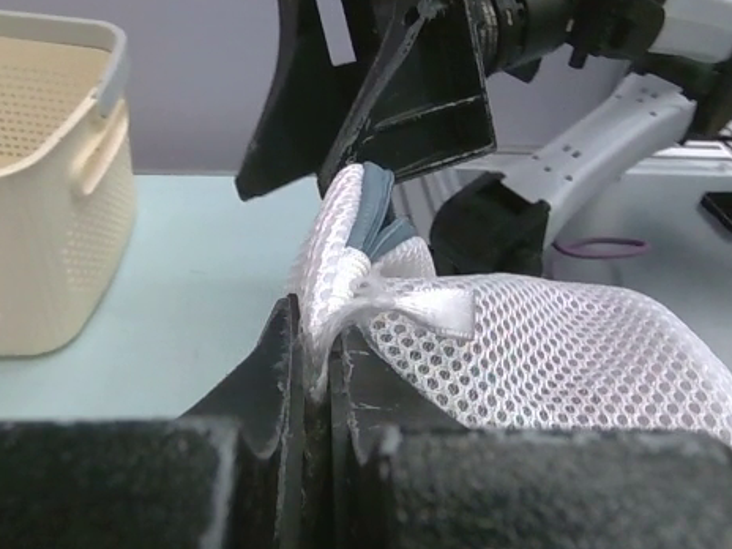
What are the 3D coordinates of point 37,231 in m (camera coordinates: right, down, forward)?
(-0.232, -0.030, 0.417)

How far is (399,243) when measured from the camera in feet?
0.471

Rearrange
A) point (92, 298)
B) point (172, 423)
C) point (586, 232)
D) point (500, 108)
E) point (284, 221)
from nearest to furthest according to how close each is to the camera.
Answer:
point (172, 423) → point (92, 298) → point (284, 221) → point (586, 232) → point (500, 108)

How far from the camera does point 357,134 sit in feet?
0.789

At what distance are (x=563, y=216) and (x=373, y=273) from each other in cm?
40.0

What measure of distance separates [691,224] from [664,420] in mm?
680

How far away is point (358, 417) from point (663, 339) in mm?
122

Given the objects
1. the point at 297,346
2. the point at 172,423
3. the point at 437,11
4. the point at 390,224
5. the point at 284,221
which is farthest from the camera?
the point at 284,221

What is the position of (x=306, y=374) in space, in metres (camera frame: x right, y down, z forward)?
(-0.010, 0.016, 0.101)

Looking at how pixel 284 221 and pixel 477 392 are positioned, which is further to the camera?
pixel 284 221

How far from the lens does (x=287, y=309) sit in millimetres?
131

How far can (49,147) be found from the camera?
392 millimetres

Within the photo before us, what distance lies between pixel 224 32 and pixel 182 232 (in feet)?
0.778

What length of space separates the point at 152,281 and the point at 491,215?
1.051ft

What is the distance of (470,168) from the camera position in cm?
78.8

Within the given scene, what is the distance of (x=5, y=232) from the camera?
0.399 meters

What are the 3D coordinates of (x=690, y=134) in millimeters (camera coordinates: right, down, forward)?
(290, -126, 563)

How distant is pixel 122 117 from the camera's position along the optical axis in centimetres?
51.8

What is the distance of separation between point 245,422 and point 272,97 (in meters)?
0.252

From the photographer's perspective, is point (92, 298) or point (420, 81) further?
point (92, 298)

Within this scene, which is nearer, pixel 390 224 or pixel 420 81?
pixel 390 224

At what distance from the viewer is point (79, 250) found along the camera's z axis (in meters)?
0.479

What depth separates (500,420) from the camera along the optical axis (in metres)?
0.148
